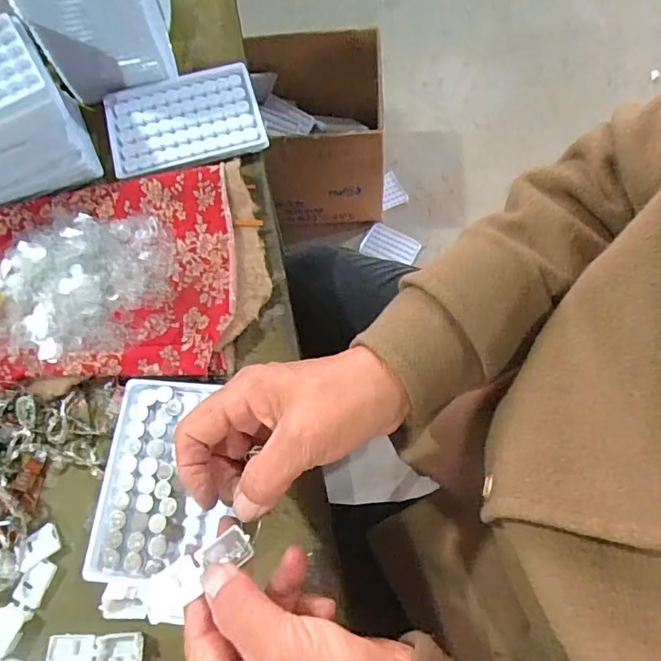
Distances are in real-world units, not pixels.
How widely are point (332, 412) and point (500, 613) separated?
213 millimetres

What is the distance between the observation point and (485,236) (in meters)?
0.276

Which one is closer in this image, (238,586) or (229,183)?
(238,586)

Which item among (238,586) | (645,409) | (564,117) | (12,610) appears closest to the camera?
(645,409)

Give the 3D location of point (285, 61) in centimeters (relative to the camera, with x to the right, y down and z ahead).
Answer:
(-9.9, -58.8, 107.5)

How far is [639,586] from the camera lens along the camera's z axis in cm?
19.4

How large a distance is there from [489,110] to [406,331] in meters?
1.278

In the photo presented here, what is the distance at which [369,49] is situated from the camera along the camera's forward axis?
3.376ft

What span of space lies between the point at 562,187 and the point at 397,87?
1142 mm

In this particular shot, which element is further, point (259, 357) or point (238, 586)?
point (259, 357)

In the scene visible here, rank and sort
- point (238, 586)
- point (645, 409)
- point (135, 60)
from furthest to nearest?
point (135, 60), point (238, 586), point (645, 409)

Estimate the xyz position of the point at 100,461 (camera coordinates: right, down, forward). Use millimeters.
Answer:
(-159, 91, 341)

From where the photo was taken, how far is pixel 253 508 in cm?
24.7

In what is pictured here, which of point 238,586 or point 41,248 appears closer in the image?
point 238,586

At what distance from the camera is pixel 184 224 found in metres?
0.388

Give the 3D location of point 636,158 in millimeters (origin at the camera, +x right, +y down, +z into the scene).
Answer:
(164, -92, 263)

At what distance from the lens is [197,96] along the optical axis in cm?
43.6

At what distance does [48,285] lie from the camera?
0.361 metres

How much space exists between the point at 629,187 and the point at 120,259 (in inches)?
13.55

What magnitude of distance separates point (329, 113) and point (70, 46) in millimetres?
885

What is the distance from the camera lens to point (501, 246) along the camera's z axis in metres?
0.268

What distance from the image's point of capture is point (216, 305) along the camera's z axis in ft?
1.194

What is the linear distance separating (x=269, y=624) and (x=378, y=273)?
321 mm
